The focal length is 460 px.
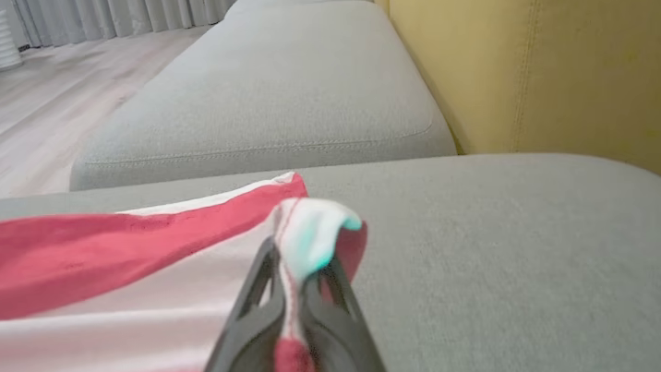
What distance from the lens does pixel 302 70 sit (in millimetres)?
792

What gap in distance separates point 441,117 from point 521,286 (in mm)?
419

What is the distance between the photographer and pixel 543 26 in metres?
0.52

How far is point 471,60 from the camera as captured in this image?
2.155ft

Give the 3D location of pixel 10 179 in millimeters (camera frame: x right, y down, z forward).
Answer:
(-1048, -23, 1403)

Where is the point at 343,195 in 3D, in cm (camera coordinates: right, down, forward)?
(1.1, 0.8, 39.3)

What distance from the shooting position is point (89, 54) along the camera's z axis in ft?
10.06

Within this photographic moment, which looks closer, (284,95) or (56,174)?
(284,95)

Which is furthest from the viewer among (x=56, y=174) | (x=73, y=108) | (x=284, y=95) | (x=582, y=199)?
(x=73, y=108)

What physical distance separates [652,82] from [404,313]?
1.456ft

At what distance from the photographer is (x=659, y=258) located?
30.4cm

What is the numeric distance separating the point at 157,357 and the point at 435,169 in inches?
12.29

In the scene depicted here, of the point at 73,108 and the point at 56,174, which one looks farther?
the point at 73,108

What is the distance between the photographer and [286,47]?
37.20 inches

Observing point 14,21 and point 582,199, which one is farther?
point 14,21

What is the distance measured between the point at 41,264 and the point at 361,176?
26.9 cm

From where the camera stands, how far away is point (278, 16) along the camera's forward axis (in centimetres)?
127.8

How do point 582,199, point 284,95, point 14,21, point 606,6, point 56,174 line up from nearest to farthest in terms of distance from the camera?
point 582,199 < point 606,6 < point 284,95 < point 56,174 < point 14,21

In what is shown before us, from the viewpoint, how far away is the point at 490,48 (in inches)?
23.24

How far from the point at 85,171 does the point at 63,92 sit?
1994 millimetres

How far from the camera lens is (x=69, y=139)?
165.8 centimetres

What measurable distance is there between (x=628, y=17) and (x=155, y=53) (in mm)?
2811

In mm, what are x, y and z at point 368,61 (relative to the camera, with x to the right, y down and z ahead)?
(67, -223, 840)
